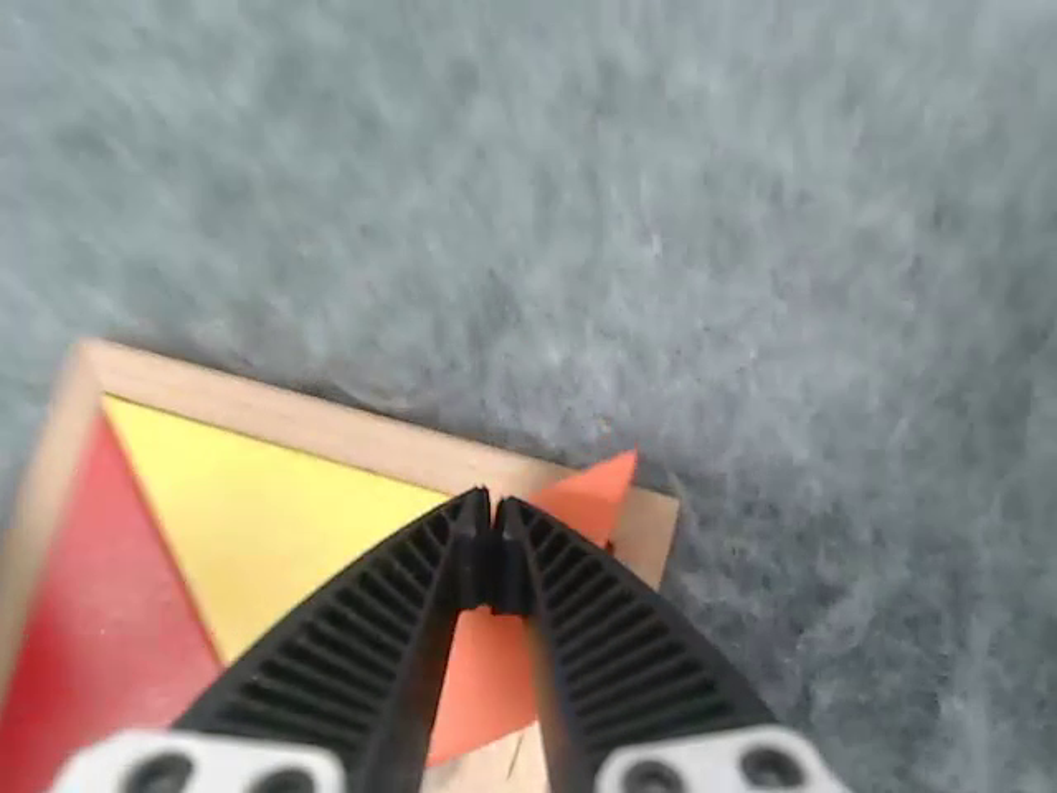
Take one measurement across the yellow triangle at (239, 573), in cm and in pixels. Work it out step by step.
True span: about 3.9 cm
Edges: (217, 651), (276, 446)
Apparent span = sqrt((276 - 217)^2 + (651 - 446)^2) = 213 px
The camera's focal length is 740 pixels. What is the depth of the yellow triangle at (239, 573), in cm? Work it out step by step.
Depth = focal length * true span / apparent span = 740 * 3.9 / 213 = 13.5 cm
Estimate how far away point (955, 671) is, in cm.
13.3
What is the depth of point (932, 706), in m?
0.133
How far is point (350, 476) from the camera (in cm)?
13.9
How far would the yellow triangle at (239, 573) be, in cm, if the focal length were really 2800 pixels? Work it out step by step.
Depth = focal length * true span / apparent span = 2800 * 3.9 / 213 = 51.3 cm
